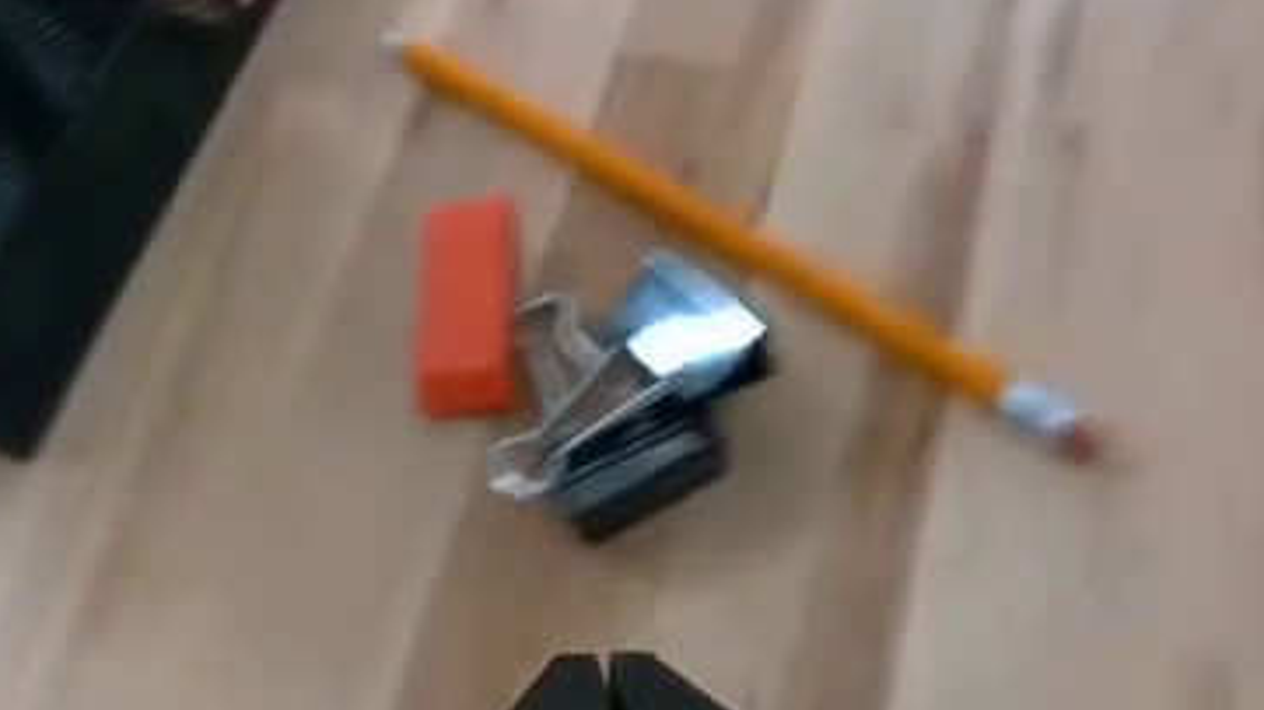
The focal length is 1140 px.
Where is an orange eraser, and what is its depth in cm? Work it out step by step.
Pixel: (463, 337)
Edges: (421, 307), (512, 307)
Apparent size = 512 − 421 = 91 px
Actual size ≈ 1.9 cm
Distance = focal length × actual size ÷ apparent size = 1140 × 1.9 ÷ 91 = 23.8 cm
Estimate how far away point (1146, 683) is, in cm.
18.4
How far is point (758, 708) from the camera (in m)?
0.194
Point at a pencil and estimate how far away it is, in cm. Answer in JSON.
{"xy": [978, 379], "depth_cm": 20.9}
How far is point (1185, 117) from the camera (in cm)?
22.5
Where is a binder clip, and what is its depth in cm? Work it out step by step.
Pixel: (621, 452)
Edges: (565, 519), (680, 260)
Apparent size = √((680 − 565)² + (519 − 260)²) = 283 px
Actual size ≈ 5.6 cm
Distance = focal length × actual size ÷ apparent size = 1140 × 5.6 ÷ 283 = 22.6 cm
